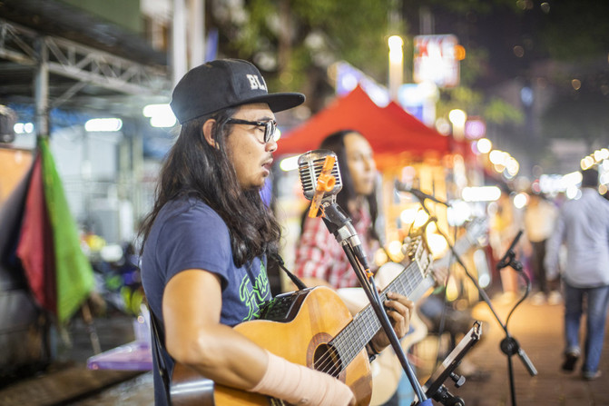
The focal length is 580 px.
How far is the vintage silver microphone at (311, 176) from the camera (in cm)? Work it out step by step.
Edge pixels: (316, 149), (324, 199)
True size across the view ≈ 18.8 cm
Size in the image = √((324 - 316)² + (199 - 149)²) = 51 px
Depth = focal length × true size / size in the image = 580 × 18.8 / 51 = 213.8 cm
